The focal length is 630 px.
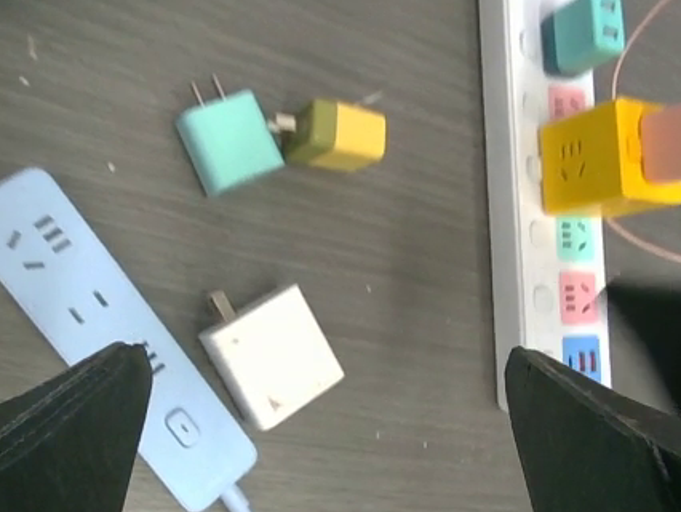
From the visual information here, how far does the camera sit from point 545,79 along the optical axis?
41.7 centimetres

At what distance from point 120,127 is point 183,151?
0.108 feet

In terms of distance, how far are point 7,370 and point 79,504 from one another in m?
0.208

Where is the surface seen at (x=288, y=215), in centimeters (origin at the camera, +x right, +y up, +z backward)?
(-2.9, 2.3, -35.7)

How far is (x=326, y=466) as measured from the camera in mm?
349

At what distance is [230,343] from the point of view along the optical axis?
30.3 cm

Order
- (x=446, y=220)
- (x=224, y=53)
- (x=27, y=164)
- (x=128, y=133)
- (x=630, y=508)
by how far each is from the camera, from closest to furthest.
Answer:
(x=630, y=508)
(x=27, y=164)
(x=128, y=133)
(x=224, y=53)
(x=446, y=220)

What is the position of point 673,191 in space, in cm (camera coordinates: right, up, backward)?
(19.8, 3.8, -37.3)

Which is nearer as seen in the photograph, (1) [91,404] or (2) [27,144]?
(1) [91,404]

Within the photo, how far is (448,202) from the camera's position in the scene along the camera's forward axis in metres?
0.408

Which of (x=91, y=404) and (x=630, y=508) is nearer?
(x=630, y=508)

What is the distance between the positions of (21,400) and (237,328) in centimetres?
20.2

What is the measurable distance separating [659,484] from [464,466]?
33.0 centimetres

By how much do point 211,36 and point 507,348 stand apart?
10.02 inches

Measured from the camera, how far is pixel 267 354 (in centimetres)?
31.0

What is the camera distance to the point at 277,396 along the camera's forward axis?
0.309 meters

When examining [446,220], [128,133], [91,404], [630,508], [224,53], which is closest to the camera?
[630,508]

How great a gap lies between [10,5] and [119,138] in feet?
0.256

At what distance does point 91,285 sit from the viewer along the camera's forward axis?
280 millimetres

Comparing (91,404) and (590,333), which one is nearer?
(91,404)

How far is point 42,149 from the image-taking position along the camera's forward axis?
30.3 centimetres

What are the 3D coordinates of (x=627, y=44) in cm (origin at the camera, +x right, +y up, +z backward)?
(23.0, 16.9, -50.7)

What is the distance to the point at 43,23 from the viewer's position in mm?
311
